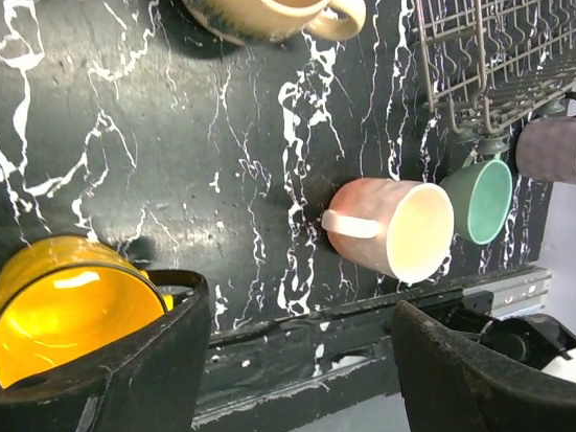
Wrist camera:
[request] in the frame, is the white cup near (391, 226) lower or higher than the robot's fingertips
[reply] In the frame, the white cup near (391, 226) appears higher than the robot's fingertips.
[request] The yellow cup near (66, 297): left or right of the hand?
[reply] Left for the yellow cup near (66, 297).
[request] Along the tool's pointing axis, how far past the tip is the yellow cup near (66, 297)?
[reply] Looks like 7 cm.
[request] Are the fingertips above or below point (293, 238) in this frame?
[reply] The fingertips appear below point (293, 238) in the frame.
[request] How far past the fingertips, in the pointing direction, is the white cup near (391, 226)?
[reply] About 15 cm, forward only.
